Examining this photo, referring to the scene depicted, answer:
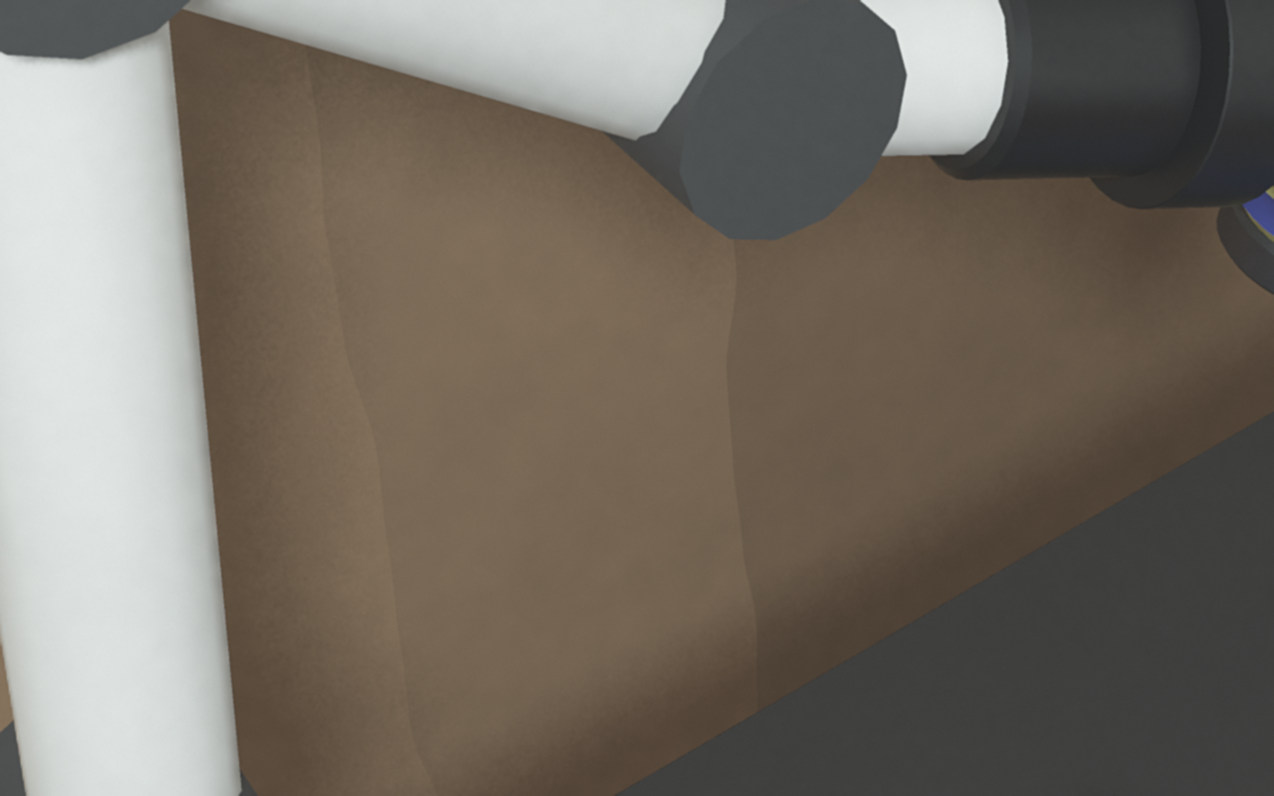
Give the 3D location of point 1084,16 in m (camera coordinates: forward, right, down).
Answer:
(0.684, 0.114, -0.098)

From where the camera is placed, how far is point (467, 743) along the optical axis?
1242 mm

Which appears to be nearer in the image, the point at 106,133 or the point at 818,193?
the point at 106,133

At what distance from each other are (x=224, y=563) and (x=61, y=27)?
62.2 centimetres

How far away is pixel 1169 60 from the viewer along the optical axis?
27.33 inches

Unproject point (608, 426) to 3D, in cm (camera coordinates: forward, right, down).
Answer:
(118.7, -1.3, 1.3)

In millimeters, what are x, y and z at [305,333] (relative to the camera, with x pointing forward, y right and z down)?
(1054, -131, -25)

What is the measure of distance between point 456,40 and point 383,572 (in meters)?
0.597

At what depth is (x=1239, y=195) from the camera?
726 millimetres

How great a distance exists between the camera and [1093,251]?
1334 mm

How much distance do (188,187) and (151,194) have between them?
45.5 cm

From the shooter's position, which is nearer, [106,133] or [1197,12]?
[106,133]

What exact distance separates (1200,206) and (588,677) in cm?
59.4

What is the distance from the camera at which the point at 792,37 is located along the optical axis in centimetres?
63.7

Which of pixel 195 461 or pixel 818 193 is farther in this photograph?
pixel 818 193

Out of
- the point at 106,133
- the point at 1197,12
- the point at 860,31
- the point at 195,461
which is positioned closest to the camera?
the point at 106,133

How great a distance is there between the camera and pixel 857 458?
4.286 feet

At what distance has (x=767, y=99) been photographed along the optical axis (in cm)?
64.3

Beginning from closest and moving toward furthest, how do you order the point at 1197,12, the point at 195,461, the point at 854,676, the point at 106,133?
the point at 106,133 → the point at 195,461 → the point at 1197,12 → the point at 854,676

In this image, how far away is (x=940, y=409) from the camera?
4.350 feet

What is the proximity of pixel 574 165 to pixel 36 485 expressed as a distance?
55.0cm

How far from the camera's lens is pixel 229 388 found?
1.045 m
